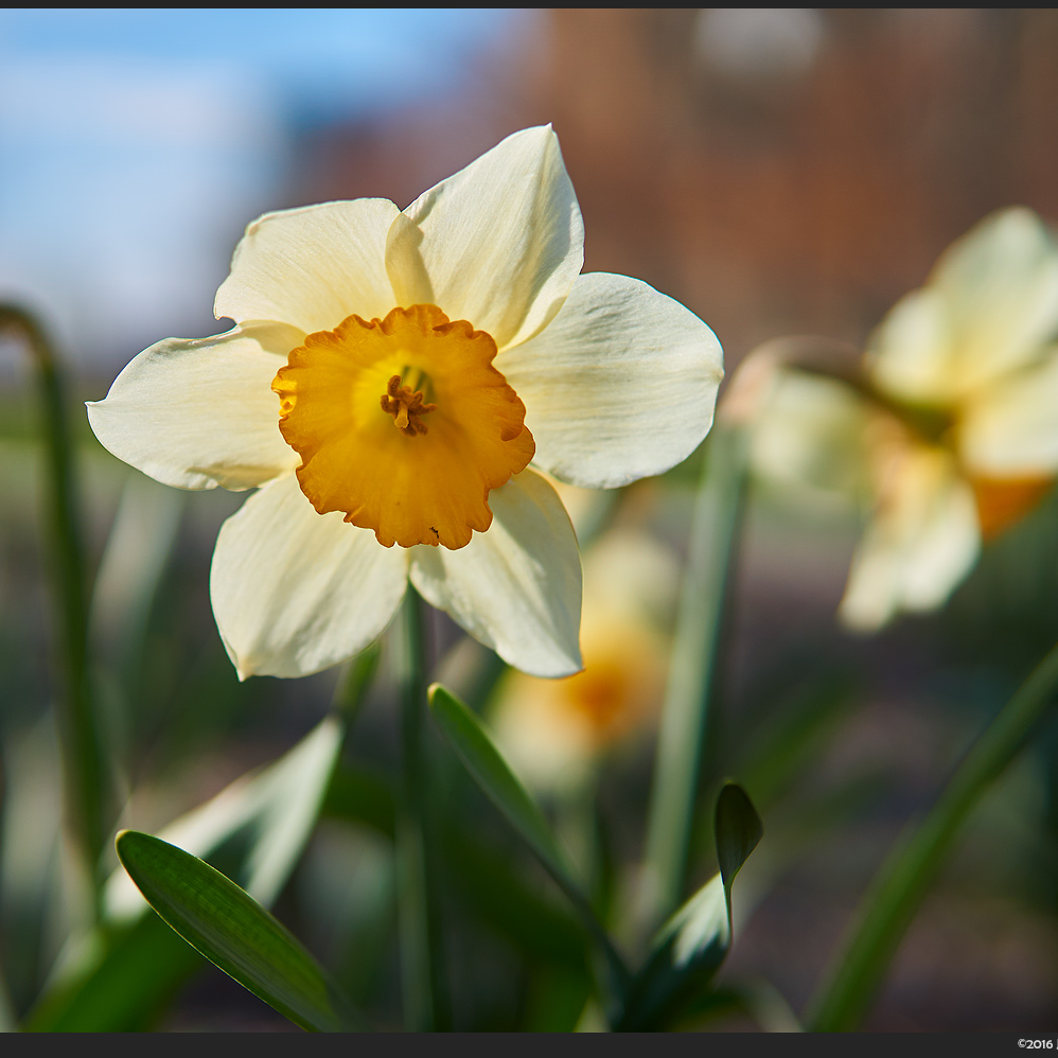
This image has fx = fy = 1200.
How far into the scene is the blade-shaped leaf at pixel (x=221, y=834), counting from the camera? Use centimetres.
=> 19.9 cm
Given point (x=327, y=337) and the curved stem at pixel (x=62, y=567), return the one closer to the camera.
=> point (x=327, y=337)
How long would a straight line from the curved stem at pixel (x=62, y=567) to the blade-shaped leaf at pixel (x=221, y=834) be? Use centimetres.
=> 5.7 cm
